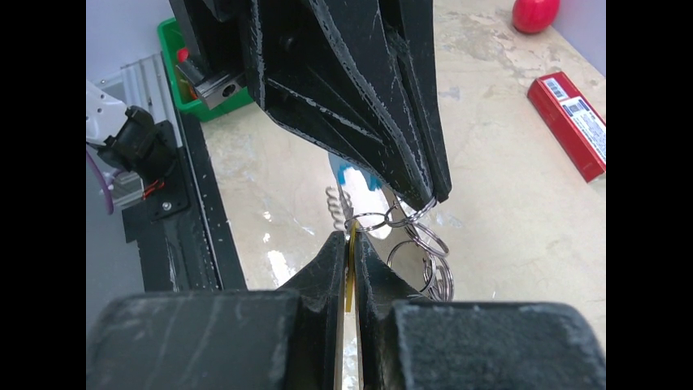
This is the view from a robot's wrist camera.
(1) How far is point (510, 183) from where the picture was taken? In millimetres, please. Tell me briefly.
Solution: Point (510, 183) has a depth from the camera of 502 millimeters.
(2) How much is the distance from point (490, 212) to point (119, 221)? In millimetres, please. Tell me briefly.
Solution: Point (119, 221) lies at a distance from point (490, 212) of about 612 millimeters.
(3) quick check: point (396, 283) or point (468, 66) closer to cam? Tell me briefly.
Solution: Measured from the camera, the closer of point (396, 283) and point (468, 66) is point (396, 283).
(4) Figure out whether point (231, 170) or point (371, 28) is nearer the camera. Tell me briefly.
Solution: In the comparison between point (371, 28) and point (231, 170), the closer to the camera is point (371, 28).
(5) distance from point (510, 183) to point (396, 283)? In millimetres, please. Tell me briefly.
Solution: The estimated distance from point (396, 283) to point (510, 183) is 482 millimeters.
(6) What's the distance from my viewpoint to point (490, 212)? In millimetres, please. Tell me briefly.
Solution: Relative to the camera, point (490, 212) sits at a depth of 488 millimeters.
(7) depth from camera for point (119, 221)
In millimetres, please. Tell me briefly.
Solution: The distance between the lens and point (119, 221) is 541 millimeters.
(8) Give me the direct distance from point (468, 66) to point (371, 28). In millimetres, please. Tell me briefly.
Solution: The segment joining point (468, 66) and point (371, 28) has a length of 596 millimeters.
